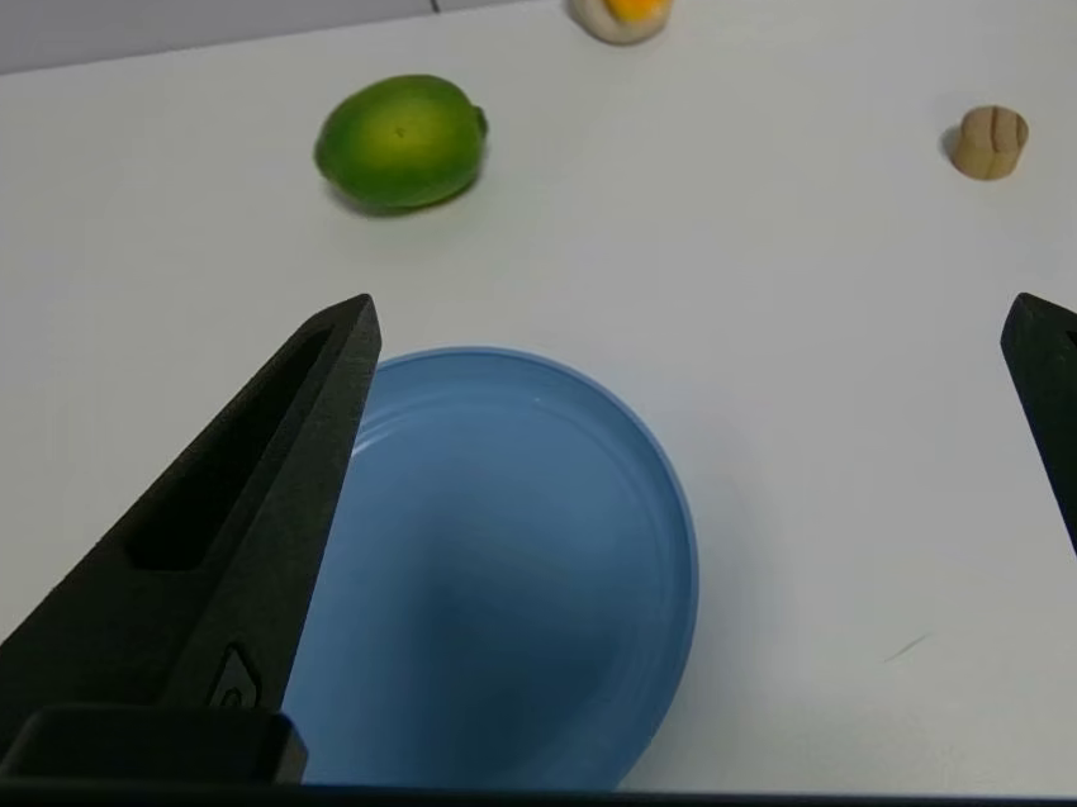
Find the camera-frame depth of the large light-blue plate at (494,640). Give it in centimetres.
Around 30.9 cm.
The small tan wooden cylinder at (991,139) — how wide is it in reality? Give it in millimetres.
Around 30 mm.
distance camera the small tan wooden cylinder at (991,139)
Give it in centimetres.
Around 39.6 cm.
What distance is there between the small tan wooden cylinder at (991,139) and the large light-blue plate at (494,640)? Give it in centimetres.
Around 32.2 cm.
